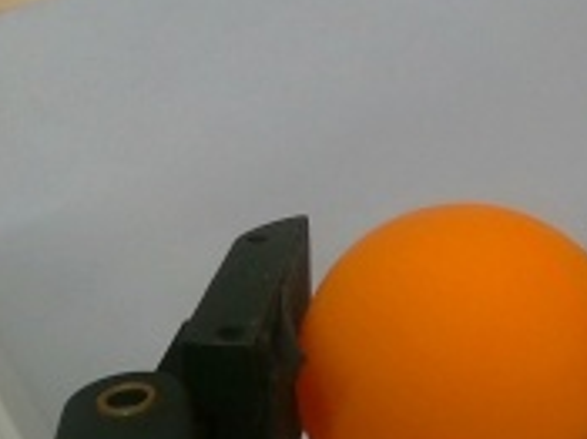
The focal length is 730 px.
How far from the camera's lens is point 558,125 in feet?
1.01

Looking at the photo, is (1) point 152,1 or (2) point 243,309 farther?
(1) point 152,1

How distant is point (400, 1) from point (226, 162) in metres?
0.13

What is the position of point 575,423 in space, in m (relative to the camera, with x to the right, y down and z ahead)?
(0.031, 0.022, 0.076)

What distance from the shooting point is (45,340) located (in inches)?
10.22

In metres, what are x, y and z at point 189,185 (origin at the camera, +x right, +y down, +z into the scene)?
(-0.040, -0.013, 0.298)

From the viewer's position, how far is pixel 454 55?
33.7 cm

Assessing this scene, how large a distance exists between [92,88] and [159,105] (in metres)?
0.03

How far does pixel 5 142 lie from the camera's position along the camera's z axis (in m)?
0.32

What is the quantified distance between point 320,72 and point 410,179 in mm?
73

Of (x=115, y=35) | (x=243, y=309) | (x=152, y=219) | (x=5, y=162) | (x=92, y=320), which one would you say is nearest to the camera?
(x=243, y=309)

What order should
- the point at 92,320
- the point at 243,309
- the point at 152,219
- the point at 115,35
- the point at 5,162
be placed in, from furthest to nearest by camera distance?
the point at 115,35, the point at 5,162, the point at 152,219, the point at 92,320, the point at 243,309

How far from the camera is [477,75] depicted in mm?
329

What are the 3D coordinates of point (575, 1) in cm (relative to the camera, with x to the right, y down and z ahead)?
(14.2, -11.0, 35.8)

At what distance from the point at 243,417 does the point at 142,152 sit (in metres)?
0.24

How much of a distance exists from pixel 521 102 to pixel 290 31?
0.371 ft

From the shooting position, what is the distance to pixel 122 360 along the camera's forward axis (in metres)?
0.25

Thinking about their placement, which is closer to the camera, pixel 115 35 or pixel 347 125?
pixel 347 125

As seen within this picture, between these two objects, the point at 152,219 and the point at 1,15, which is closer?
the point at 152,219

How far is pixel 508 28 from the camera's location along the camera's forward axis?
348 mm

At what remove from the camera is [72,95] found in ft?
1.09

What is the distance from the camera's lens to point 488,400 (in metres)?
0.07
